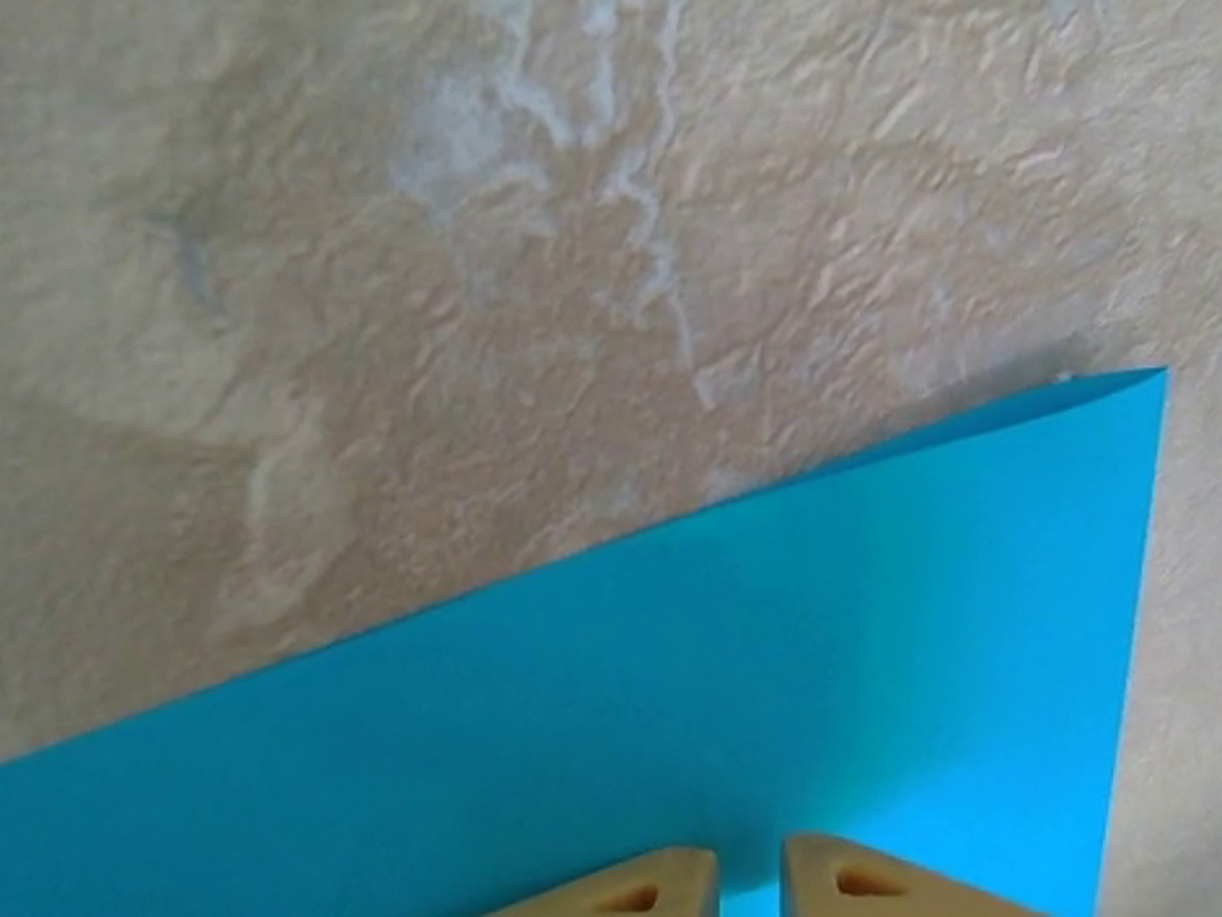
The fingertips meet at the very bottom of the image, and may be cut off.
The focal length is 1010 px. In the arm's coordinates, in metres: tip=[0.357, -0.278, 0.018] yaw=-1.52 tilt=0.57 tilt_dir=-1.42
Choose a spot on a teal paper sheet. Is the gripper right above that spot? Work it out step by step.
Teal paper sheet: pixel (876, 648)
Where the gripper would land: (738, 880)
Error right in the image ≈ 0.013 m
Error up in the image ≈ 0.021 m
Image right, in the arm's axes = (cos(yaw), sin(yaw)) = (cos(-1.52), sin(-1.52)) = (0.051, -0.999)
Image up, in the arm's axes = (-sin(yaw), cos(yaw)) = (0.999, 0.051)
Move = error right · image right + error up · image up = 0.013 · (0.051, -0.999) + 0.021 · (0.999, 0.051) = (0.022, -0.012) m
Target = tip + move = (0.357, -0.278) + (0.022, -0.012) = (0.379, -0.290) m
Distance to move = √(0.022² + (-0.012)²) = 0.025 m
Lined up (within 0.02 m)? 0.025 ≥ 0.02, so no
